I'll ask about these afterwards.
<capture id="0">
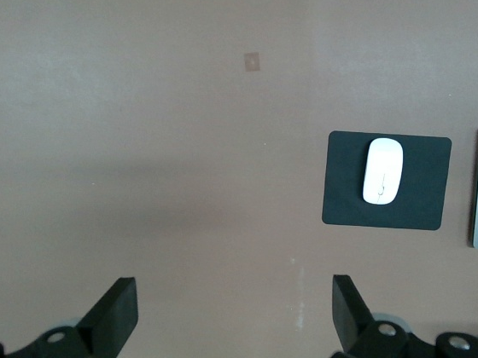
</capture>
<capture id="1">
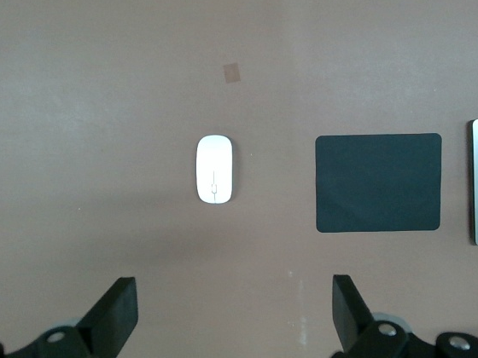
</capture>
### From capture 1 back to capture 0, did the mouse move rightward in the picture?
yes

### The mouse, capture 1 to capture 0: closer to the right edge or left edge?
right edge

